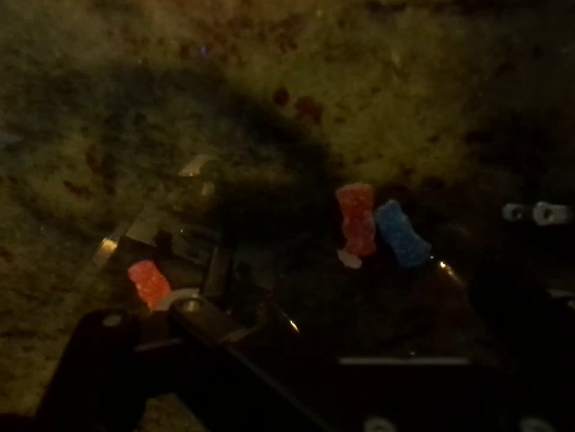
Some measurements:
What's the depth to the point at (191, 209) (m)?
It's about 0.168 m away.
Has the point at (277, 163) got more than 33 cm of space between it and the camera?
No.
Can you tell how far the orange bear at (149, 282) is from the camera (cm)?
Somewhere near 16.9 cm.
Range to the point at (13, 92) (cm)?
Roughly 14.9 cm.
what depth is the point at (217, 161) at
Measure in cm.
Its depth is about 16.3 cm.
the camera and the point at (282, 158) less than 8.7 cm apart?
No.
